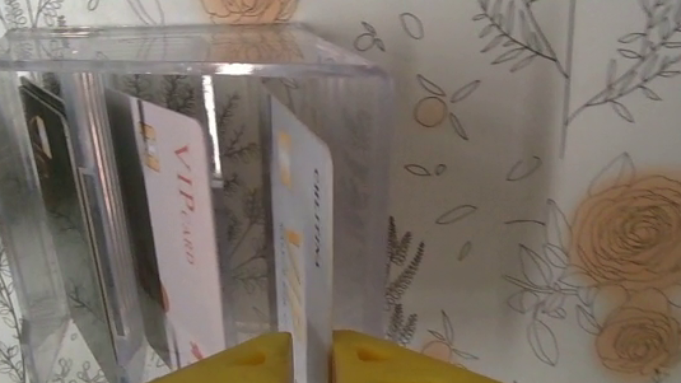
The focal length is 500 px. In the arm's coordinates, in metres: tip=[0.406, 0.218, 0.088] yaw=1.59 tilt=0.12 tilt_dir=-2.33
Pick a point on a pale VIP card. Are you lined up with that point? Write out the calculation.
Pale VIP card: pixel (315, 336)
Where the gripper would land: (311, 354)
Error right in the picture ≈ 0.001 m
Error up in the picture ≈ 0.006 m
Picture right, in the arm's axes = (cos(yaw), sin(yaw)) = (cos(1.59), sin(1.59)) = (-0.019, 1.000)
Picture up, in the arm's axes = (-sin(yaw), cos(yaw)) = (-1.000, -0.019)
Move = error right × picture right + error up × picture up = 0.001 × (-0.019, 1.000) + 0.006 × (-1.000, -0.019) = (-0.006, 0.001) m
Goal = tip + move = (0.406, 0.218) + (-0.006, 0.001) = (0.400, 0.219) m
Distance to move = √((-0.006)² + 0.001²) = 0.006 m
Lined up (within 0.02 m)? 0.006 < 0.02, so yes
